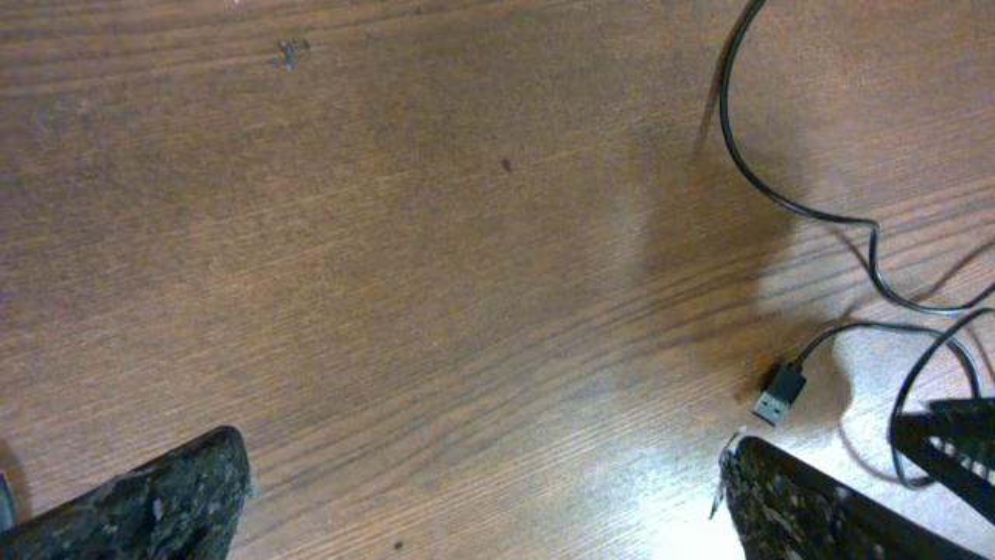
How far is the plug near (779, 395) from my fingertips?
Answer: It measures 7.9in.
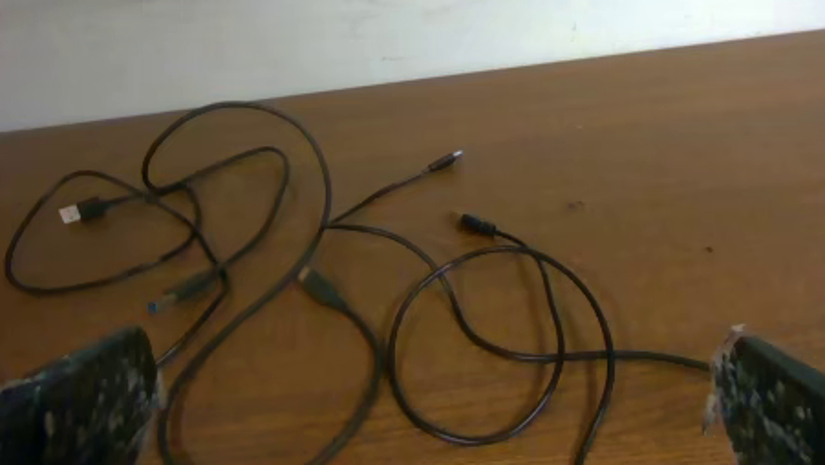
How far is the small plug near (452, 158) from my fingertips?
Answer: It measures 14.9in.
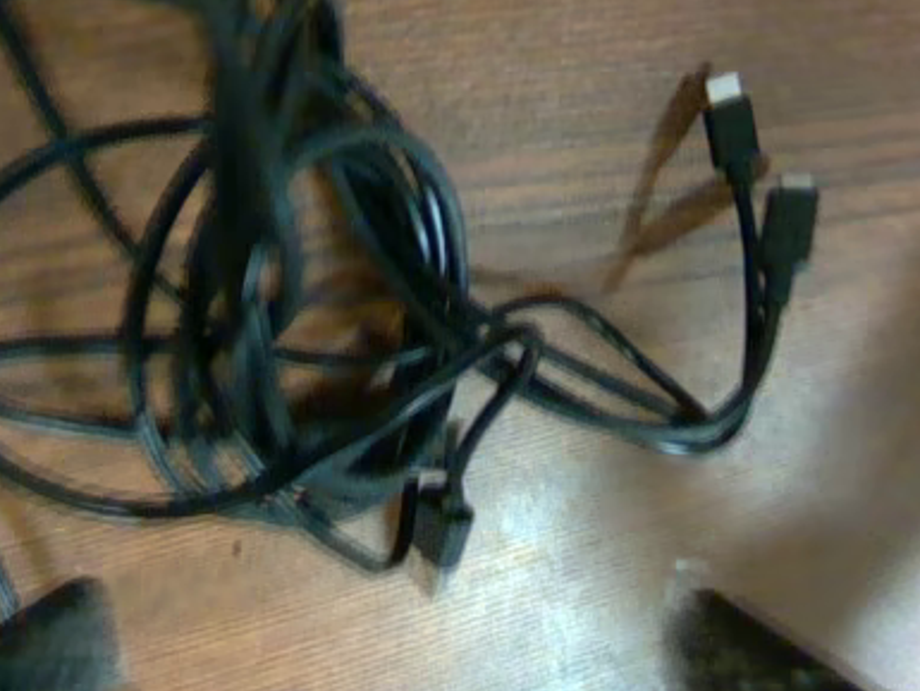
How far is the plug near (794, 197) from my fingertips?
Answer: It measures 6.2in.
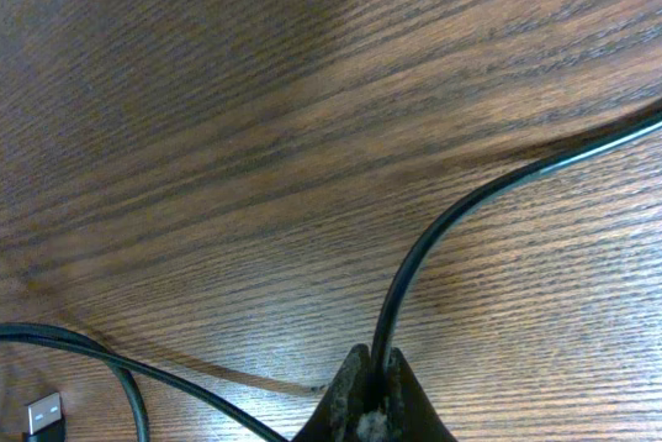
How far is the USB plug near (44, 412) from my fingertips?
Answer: It measures 7.1in.
